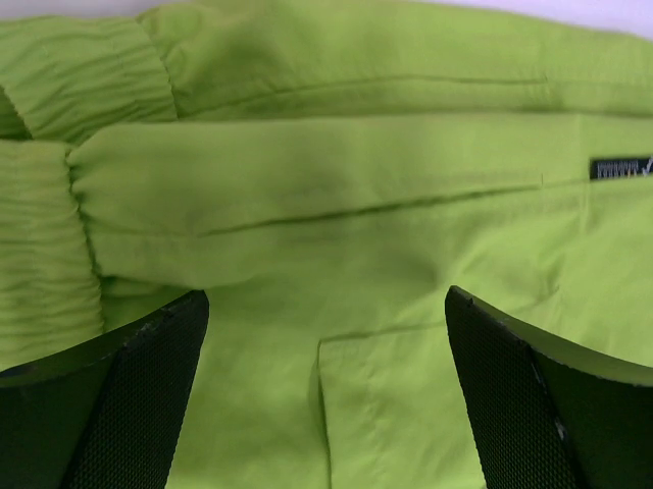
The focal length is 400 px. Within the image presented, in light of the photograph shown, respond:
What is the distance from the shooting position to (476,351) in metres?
0.118

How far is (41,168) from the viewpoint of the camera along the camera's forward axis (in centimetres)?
12.0

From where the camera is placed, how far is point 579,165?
213 mm

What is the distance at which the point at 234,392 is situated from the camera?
0.518 ft

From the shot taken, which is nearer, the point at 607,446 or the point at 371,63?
the point at 607,446

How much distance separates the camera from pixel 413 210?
16.9cm

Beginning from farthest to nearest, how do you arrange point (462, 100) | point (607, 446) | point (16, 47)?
point (462, 100) → point (16, 47) → point (607, 446)

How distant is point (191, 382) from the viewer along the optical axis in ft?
0.428

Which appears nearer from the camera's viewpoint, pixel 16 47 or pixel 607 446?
pixel 607 446

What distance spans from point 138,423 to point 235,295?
61mm

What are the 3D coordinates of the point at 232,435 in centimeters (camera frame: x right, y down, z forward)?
(-4.1, 7.8, 15.8)

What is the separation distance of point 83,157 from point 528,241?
0.197 metres

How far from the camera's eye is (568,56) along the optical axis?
20.9 cm

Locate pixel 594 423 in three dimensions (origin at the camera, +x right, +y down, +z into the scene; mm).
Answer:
(43, 31, 67)

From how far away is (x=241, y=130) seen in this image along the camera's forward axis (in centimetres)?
14.3

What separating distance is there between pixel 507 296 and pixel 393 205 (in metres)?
0.085

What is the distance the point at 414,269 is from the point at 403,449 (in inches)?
3.45
